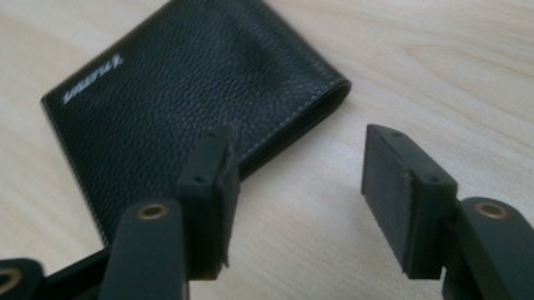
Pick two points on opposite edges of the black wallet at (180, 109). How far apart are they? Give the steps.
Real size ≈ 11.8 cm
Opposite edges: (81, 188), (286, 26)
Size in the image = √((286 - 81)² + (188 - 26)²) = 261 px
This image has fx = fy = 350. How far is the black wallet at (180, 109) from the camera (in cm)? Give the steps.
Depth = focal length · real size / size in the image = 350 · 11.8 / 261 = 15.8 cm
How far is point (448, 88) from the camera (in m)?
0.144
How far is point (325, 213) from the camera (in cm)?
13.9
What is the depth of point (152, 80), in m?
0.165
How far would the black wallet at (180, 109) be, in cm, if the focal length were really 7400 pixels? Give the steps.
Depth = focal length · real size / size in the image = 7400 · 11.8 / 261 = 334.6 cm
